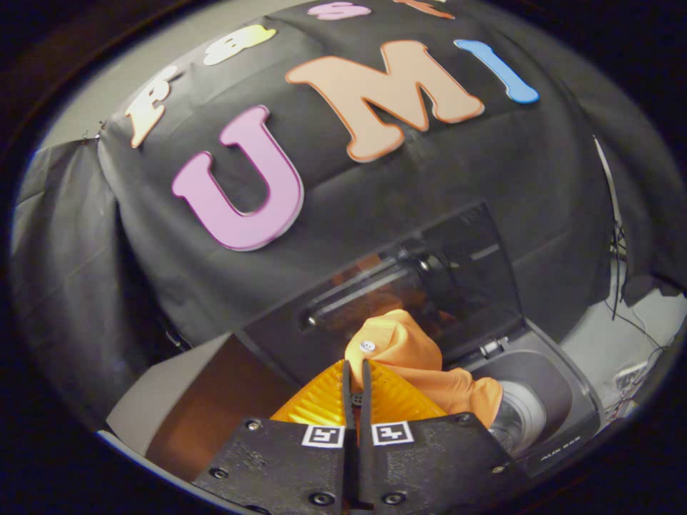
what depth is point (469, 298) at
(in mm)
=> The camera is 280 mm from point (469, 298).
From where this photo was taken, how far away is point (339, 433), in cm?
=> It's roughly 5.8 cm from the lens.
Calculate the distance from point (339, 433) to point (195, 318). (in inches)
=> About 28.3 in apart.
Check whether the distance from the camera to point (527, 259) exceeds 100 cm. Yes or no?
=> no
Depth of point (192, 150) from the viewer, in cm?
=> Roughly 42.7 cm from the viewpoint.
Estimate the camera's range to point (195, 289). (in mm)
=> Depth: 562 mm.
